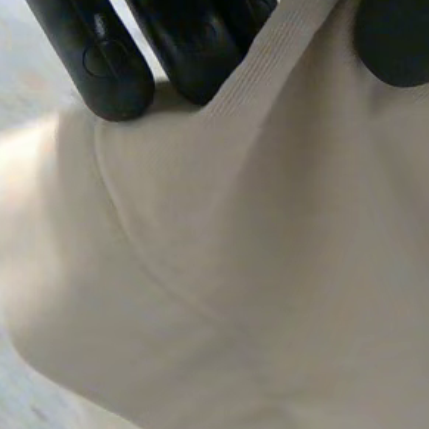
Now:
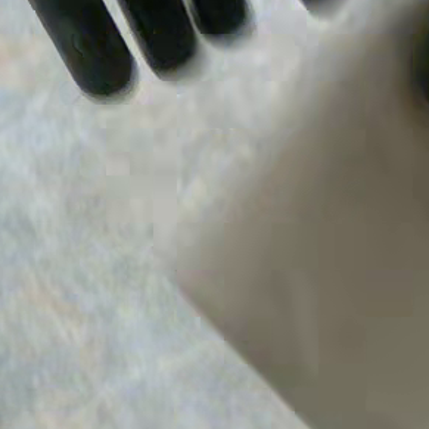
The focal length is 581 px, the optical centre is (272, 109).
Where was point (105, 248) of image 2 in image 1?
out of view
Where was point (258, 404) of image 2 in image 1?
out of view
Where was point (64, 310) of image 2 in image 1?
out of view
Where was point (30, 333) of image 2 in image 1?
out of view
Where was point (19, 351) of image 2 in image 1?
out of view
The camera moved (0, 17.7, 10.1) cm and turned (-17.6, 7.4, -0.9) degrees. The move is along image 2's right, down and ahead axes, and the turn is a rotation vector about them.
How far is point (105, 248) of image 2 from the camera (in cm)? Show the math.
In image 1: out of view, so can't triangulate
Depth ≈ 47.2 cm
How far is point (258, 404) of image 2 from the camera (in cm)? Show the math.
In image 1: out of view, so can't triangulate
Depth ≈ 47.6 cm
